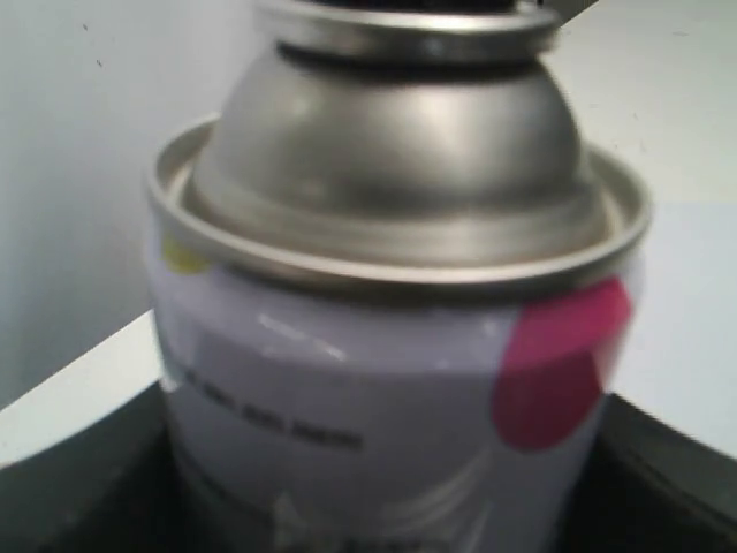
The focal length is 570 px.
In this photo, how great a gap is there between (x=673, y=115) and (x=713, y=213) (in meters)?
0.118

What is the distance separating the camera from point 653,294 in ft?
1.262

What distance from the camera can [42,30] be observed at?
1.521 ft

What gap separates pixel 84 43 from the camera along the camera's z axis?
486mm

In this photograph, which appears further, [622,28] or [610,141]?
[622,28]

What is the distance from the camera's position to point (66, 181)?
0.534m

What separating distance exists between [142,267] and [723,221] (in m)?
0.548

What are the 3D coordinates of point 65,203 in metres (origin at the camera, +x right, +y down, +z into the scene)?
(-0.286, -0.045, 0.543)

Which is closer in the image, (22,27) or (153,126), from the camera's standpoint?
(22,27)

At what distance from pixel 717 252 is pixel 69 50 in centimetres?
52.7

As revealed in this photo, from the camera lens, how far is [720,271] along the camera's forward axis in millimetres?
383

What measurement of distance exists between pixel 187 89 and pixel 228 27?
72mm

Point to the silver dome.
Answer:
(393, 149)

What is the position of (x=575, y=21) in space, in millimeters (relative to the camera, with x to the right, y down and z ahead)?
(228, -251, 624)

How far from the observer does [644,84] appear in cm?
52.7

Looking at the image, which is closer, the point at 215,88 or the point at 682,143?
the point at 682,143

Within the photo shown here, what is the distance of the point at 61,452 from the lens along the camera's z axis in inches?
2.85

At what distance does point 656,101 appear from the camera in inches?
19.97
